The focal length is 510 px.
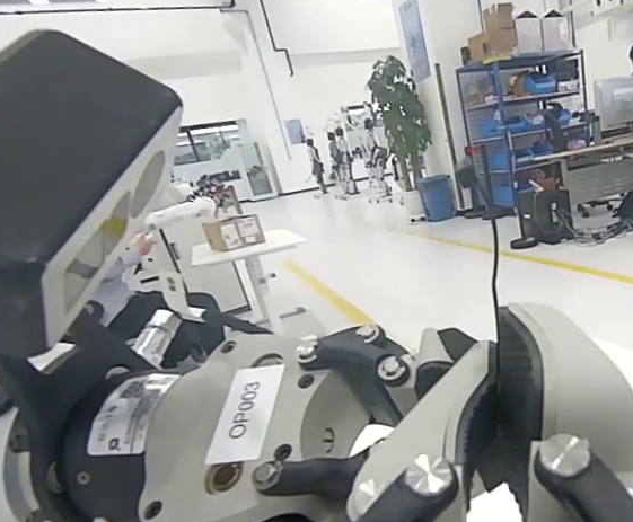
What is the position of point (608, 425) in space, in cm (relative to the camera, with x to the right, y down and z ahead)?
(5.5, 3.1, 8.2)

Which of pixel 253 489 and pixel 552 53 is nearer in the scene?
pixel 253 489

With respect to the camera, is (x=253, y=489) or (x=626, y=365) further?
(x=626, y=365)

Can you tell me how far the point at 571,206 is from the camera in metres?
3.975

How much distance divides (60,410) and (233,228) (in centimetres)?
298.3

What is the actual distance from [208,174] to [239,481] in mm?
7557

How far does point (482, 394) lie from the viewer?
10.1 cm

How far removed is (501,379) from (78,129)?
10.2 centimetres

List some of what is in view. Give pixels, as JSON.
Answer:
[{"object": "strap", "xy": [495, 273]}]

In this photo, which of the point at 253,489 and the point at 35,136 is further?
the point at 253,489

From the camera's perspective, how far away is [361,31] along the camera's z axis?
7357 millimetres

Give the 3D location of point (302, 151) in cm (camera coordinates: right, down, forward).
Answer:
(-5.5, -141.6, 746.4)

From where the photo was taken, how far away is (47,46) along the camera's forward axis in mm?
140

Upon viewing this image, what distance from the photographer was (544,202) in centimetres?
404.5

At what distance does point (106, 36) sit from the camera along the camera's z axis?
7733mm

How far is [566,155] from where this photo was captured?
12.722ft

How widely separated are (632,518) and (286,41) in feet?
25.946

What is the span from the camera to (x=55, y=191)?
12.0 centimetres
